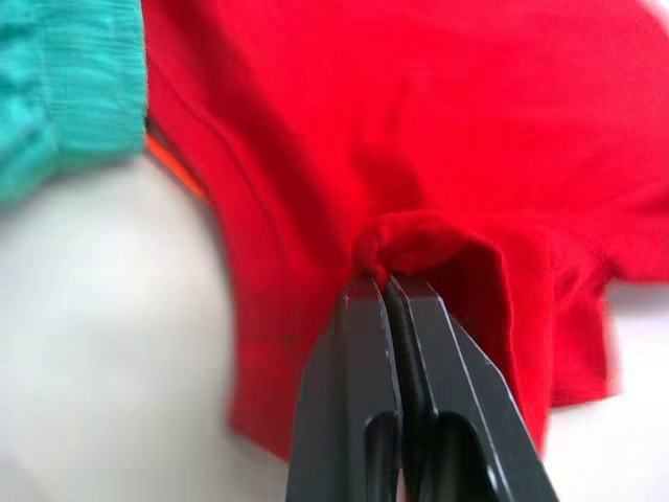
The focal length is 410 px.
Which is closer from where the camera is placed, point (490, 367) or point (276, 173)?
point (490, 367)

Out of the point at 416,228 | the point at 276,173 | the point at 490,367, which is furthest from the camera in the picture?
the point at 276,173

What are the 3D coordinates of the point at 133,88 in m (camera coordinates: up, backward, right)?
(0.049, -0.125, -0.062)

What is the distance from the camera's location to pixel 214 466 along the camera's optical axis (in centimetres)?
10.3

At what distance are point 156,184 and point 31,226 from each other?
3.5 centimetres

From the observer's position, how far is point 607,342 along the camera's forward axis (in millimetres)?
130

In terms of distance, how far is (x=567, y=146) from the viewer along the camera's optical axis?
16.7 centimetres

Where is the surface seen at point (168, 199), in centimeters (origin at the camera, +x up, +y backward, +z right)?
(1.6, -12.7, -5.2)

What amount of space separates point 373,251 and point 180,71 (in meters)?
0.10

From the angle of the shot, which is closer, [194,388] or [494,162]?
[194,388]

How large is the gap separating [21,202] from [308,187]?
0.08m

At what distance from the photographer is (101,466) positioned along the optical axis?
0.320 feet

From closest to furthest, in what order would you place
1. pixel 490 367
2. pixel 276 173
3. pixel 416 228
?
1. pixel 490 367
2. pixel 416 228
3. pixel 276 173

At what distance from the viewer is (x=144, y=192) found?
12.6 centimetres

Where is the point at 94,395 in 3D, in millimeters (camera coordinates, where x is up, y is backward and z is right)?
(-37, -103, -61)

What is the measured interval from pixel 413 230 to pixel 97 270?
8.7cm

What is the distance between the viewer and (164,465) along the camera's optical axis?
10.1 centimetres

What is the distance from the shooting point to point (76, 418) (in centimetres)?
10.0

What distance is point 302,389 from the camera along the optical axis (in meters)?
0.06

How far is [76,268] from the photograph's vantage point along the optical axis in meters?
0.11

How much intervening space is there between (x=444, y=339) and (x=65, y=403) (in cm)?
9.4

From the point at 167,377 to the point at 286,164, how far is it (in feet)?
0.23

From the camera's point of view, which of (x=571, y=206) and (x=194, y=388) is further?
(x=571, y=206)
